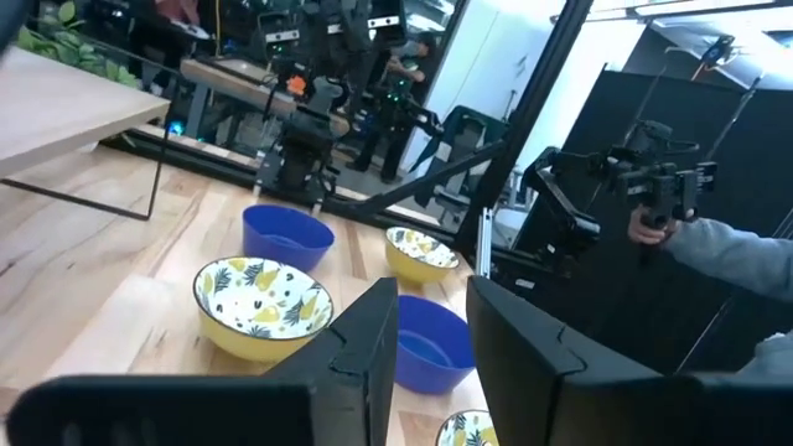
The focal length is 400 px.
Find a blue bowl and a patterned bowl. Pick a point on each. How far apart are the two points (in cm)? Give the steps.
Blue bowl: pixel (288, 227), depth: about 58.7 cm
Patterned bowl: pixel (265, 305), depth: about 40.8 cm
Offset across the image: about 8.4 cm
Depth offset = 58.7 - 40.8 = 17.9 cm
Distance = sqrt(offset across the image^2 + depth offset^2) = sqrt(8.4^2 + 17.9^2) = 19.8 cm
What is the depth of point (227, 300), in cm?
38.5
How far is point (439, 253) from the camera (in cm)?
67.1
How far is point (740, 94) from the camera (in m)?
2.114
